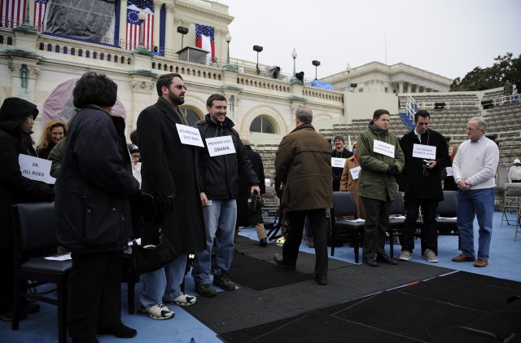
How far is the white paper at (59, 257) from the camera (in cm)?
285.9
